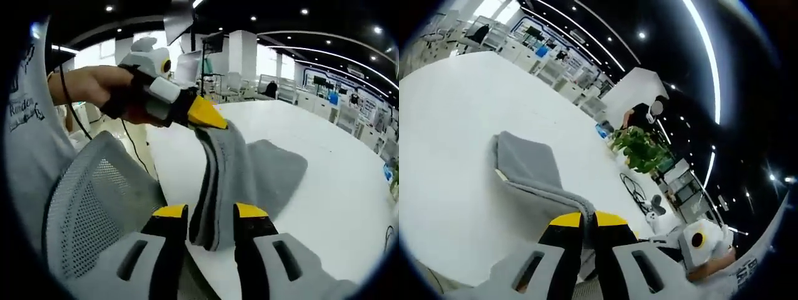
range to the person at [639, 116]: 177.3 cm
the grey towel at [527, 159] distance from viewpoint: 28.4 cm
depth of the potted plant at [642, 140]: 79.8 cm
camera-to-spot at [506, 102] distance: 38.4 cm
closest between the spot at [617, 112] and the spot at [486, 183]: The spot at [486, 183]
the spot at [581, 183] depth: 42.6 cm
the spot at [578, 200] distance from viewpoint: 12.1 cm
